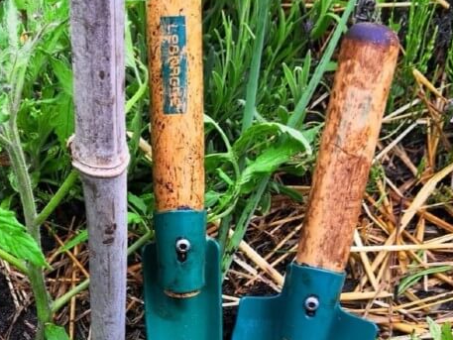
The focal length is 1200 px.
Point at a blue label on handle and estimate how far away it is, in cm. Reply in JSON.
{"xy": [173, 63], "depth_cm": 60.1}
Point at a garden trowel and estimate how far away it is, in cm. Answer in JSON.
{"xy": [178, 224], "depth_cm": 61.6}
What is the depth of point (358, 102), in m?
0.618
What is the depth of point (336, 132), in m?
0.626
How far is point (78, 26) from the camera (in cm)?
50.8
